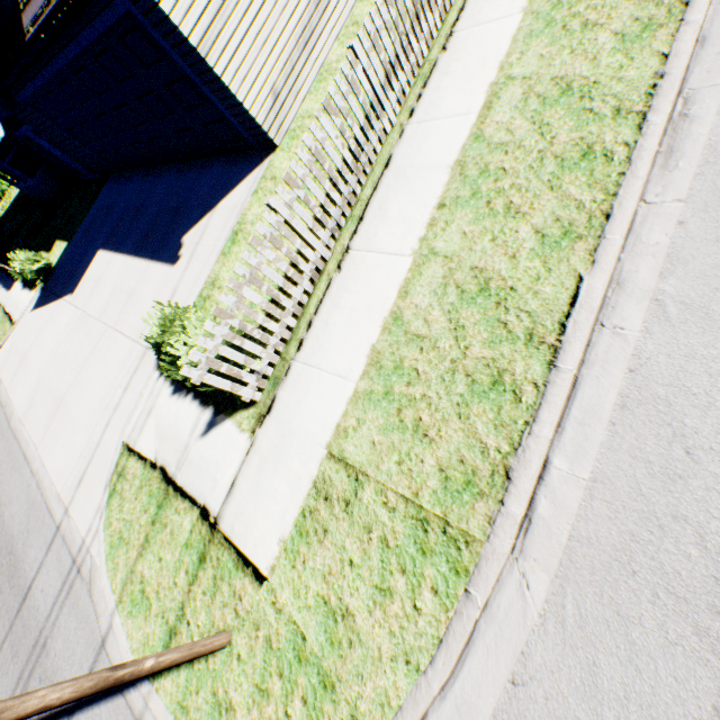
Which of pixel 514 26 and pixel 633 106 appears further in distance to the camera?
pixel 514 26

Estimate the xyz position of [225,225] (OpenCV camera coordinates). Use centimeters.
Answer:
(-284, -284, 760)

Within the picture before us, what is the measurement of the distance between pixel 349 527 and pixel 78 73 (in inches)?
450

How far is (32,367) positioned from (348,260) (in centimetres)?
1085

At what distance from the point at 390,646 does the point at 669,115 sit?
18.9 ft

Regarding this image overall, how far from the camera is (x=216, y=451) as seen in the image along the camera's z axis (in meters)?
5.16

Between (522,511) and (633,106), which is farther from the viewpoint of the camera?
(633,106)

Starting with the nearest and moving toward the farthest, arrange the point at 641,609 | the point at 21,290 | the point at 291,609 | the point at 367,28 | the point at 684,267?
the point at 641,609 < the point at 684,267 < the point at 291,609 < the point at 367,28 < the point at 21,290

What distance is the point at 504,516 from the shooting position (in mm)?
3055

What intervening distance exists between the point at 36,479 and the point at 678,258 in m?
11.5

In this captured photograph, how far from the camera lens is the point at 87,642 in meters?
5.26

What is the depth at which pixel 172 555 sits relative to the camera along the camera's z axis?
16.0 feet

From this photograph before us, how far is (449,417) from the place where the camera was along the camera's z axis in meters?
3.60

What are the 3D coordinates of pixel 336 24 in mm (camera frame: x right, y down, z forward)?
(-504, -7346, 7875)

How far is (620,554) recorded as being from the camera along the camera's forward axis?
2689 mm

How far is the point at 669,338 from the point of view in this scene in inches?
118

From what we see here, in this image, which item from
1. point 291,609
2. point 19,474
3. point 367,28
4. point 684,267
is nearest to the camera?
point 684,267

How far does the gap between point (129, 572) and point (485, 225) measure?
22.1 ft

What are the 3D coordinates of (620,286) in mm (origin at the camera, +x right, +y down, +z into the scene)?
(2409, -682, 3330)

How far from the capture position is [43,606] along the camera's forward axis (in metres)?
6.13

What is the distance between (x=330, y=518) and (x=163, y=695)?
295cm

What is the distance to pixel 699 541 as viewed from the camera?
8.21 feet

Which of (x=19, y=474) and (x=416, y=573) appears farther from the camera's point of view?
(x=19, y=474)
